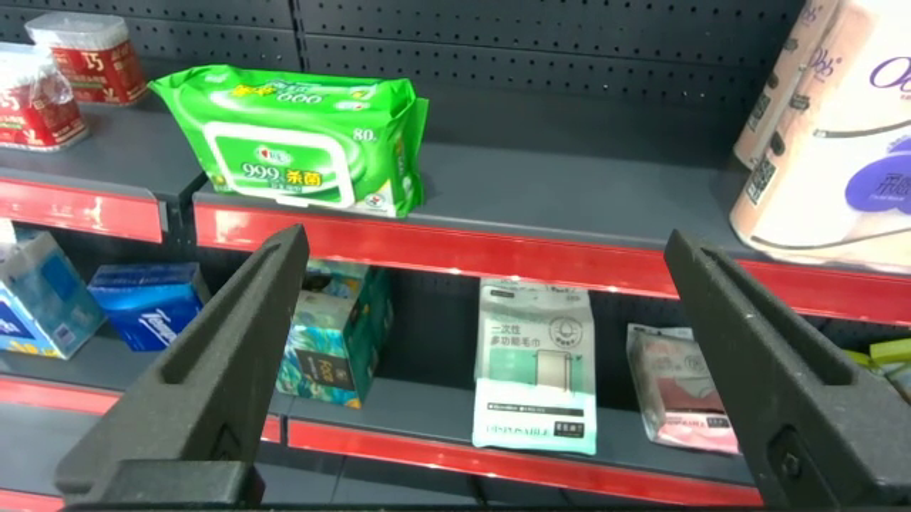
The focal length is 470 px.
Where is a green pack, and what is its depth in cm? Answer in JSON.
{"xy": [305, 140], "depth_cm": 32.4}
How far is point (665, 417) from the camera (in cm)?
63.8
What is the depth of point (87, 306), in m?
0.70
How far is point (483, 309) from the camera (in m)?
0.68
